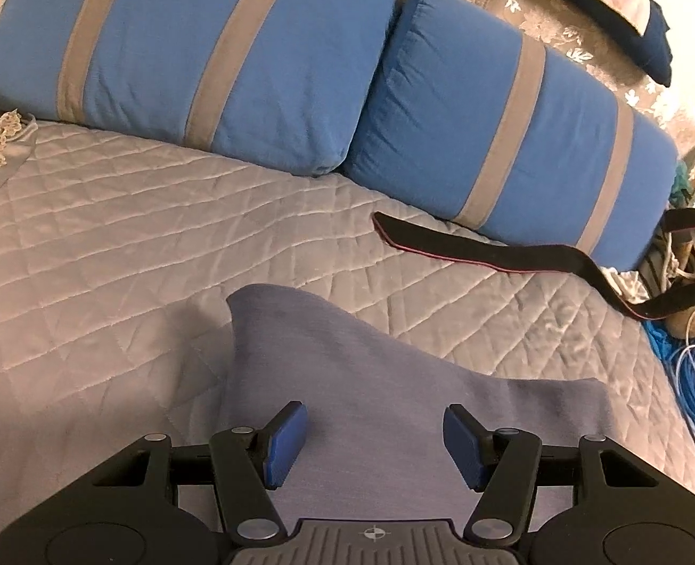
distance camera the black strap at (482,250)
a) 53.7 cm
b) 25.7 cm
a
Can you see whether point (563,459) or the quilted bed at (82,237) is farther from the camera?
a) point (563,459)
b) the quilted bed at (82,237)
b
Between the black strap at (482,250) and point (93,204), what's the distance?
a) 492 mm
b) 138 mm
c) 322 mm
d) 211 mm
a
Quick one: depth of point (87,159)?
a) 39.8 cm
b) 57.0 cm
a
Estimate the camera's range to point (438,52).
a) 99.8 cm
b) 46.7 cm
b
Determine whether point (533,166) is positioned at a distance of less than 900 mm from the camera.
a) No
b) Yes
b
